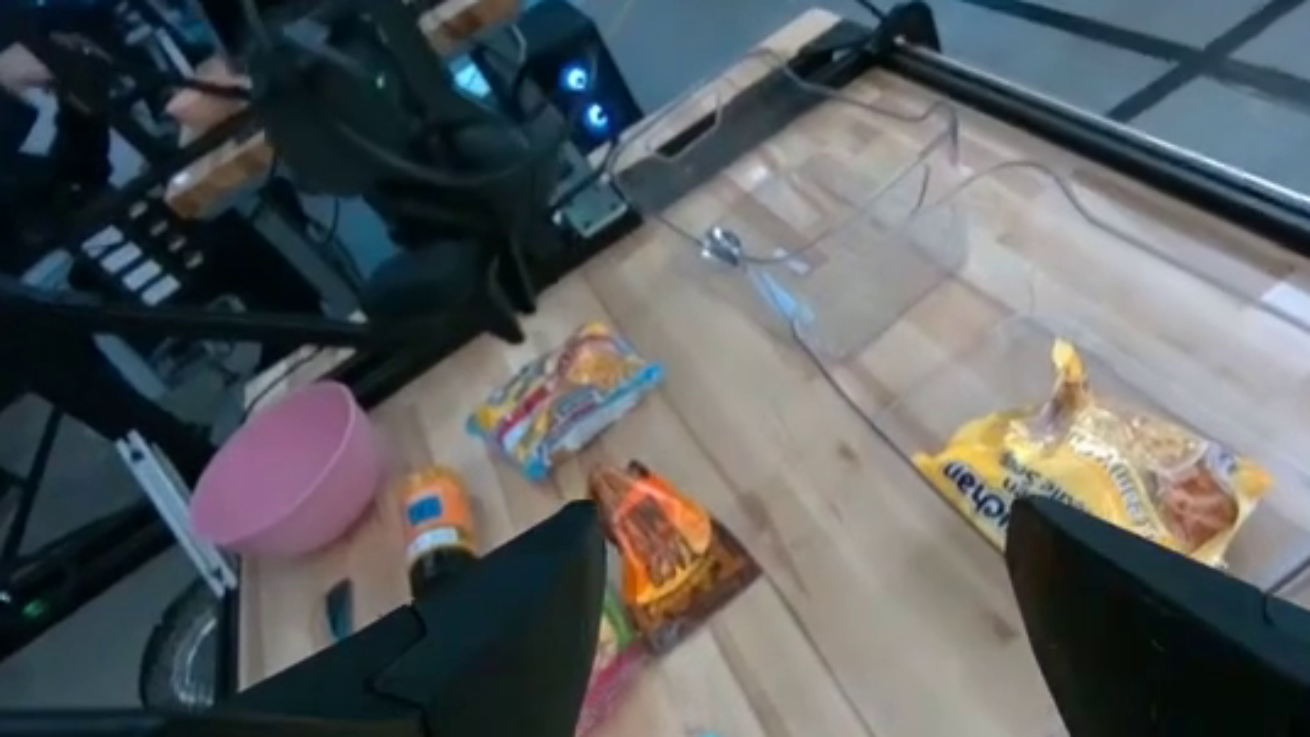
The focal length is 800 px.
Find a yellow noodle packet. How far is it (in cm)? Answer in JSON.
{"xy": [1088, 451], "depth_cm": 37.5}
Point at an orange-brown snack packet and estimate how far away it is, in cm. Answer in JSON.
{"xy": [691, 569], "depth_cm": 47.8}
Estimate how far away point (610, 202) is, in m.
0.76
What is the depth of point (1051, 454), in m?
0.38
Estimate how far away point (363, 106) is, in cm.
36.7
